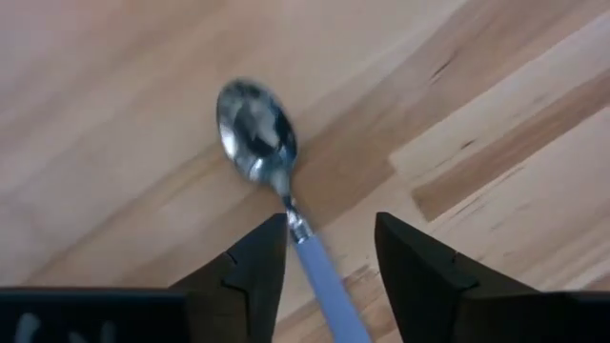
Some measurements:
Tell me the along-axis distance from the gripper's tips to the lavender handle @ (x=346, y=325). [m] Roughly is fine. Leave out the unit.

0.04

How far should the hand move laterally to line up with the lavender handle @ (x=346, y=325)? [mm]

12 right

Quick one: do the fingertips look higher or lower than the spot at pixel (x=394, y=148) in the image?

lower

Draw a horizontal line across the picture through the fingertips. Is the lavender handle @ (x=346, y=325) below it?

yes

